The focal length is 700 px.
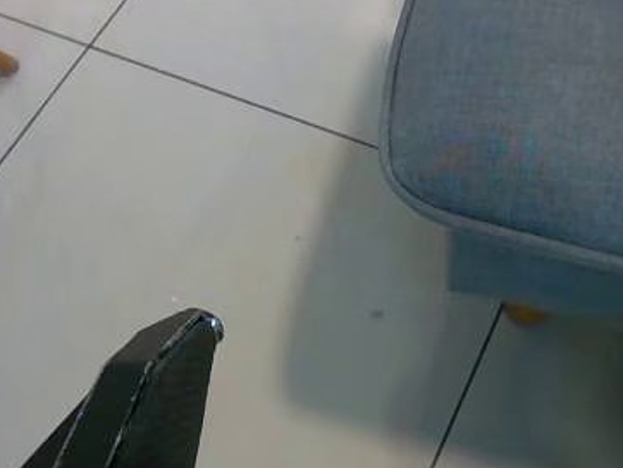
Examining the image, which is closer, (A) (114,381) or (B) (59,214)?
(A) (114,381)

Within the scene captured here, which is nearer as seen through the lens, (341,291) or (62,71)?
(341,291)

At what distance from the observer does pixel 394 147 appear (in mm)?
332

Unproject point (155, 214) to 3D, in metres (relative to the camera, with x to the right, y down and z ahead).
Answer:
(-0.168, -0.021, 0.791)

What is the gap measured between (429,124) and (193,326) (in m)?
0.239

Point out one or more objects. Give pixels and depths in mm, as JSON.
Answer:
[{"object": "floor", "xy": [174, 179], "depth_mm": 806}]

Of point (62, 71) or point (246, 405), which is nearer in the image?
point (246, 405)

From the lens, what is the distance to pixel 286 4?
34.92 inches

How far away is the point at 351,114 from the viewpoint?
31.60 inches

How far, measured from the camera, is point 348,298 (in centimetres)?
70.3

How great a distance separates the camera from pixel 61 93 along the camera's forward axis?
0.884m

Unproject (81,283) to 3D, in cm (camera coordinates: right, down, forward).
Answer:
(-24.0, 5.2, 76.8)

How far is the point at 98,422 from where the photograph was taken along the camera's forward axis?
0.078 meters

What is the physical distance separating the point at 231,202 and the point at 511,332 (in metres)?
0.328

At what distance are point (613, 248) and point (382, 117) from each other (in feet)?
0.410

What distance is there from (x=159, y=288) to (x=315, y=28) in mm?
362

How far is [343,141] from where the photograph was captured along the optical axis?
79.0 cm

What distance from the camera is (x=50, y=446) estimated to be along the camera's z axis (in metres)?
0.077
